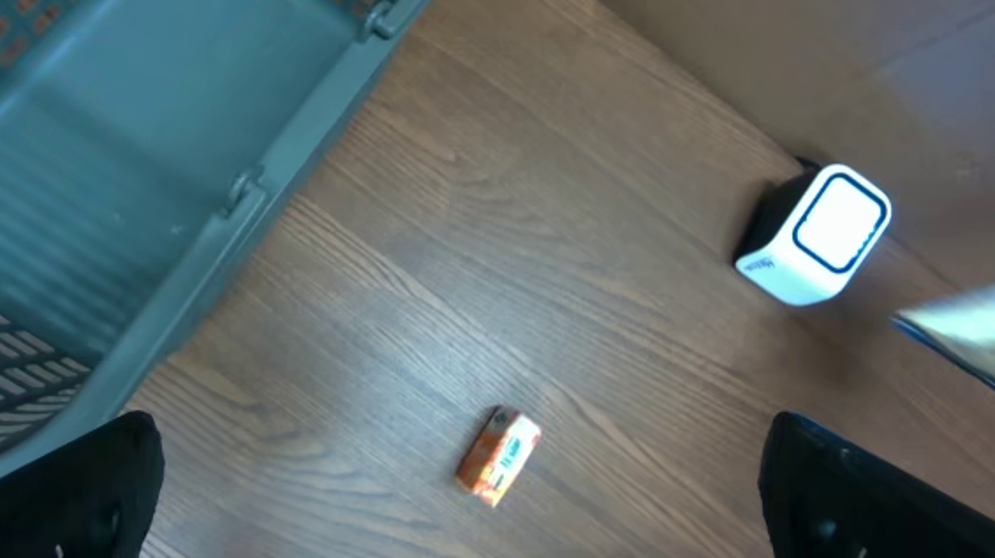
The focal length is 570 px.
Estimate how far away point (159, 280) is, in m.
0.461
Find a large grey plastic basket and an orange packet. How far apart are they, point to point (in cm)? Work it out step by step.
Large grey plastic basket: at (134, 66), depth ≈ 48.9 cm
Orange packet: at (509, 435), depth ≈ 47.1 cm
Offset across the image ≈ 44.7 cm
Depth offset = 48.9 - 47.1 = 1.8 cm
Straight-line distance = √(offset across the image² + depth offset²) = √(44.7² + 1.8²) = 44.7 cm
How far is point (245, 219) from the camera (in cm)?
23.2
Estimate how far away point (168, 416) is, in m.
0.454
